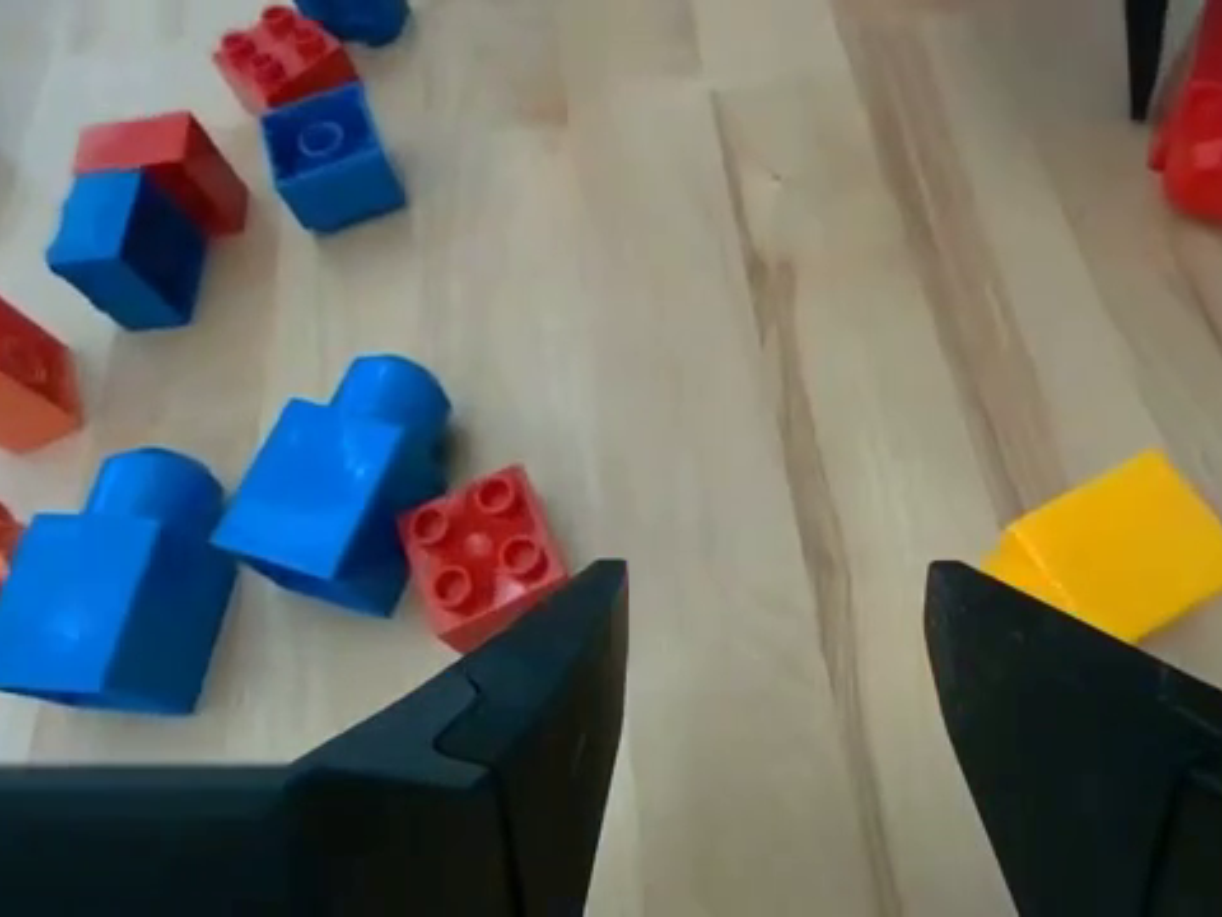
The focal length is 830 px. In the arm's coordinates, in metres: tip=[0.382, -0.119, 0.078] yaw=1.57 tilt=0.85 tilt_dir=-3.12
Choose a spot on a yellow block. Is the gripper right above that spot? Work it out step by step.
Yellow block: at (1121, 541)
Where the gripper would land: (753, 736)
Error right in the picture ≈ 0.075 m
Error up in the picture ≈ 0.031 m
Picture right, in the arm's axes = (cos(yaw), sin(yaw)) = (cos(1.57), sin(1.57)) = (0.001, 1.000)
Picture up, in the arm's axes = (-sin(yaw), cos(yaw)) = (-1.000, 0.001)
Move = error right · picture right + error up · picture up = 0.075 · (0.001, 1.000) + 0.031 · (-1.000, 0.001) = (-0.031, 0.075) m
Target = tip + move = (0.382, -0.119) + (-0.031, 0.075) = (0.351, -0.044) m
Distance to move = √((-0.031)² + 0.075²) = 0.081 m
Lined up (within 0.02 m)? 0.081 ≥ 0.02, so no
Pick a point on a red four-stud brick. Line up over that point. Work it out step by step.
Red four-stud brick: at (482, 551)
Where the gripper would land: (753, 736)
Error right in the picture ≈ -0.060 m
Error up in the picture ≈ 0.037 m
Picture right, in the arm's axes = (cos(yaw), sin(yaw)) = (cos(1.57), sin(1.57)) = (0.001, 1.000)
Picture up, in the arm's axes = (-sin(yaw), cos(yaw)) = (-1.000, 0.001)
Move = error right · picture right + error up · picture up = -0.060 · (0.001, 1.000) + 0.037 · (-1.000, 0.001) = (-0.037, -0.060) m
Target = tip + move = (0.382, -0.119) + (-0.037, -0.060) = (0.345, -0.179) m
Distance to move = √((-0.037)² + (-0.060)²) = 0.070 m
Lined up before moving (within 0.02 m)? 0.070 ≥ 0.02, so no
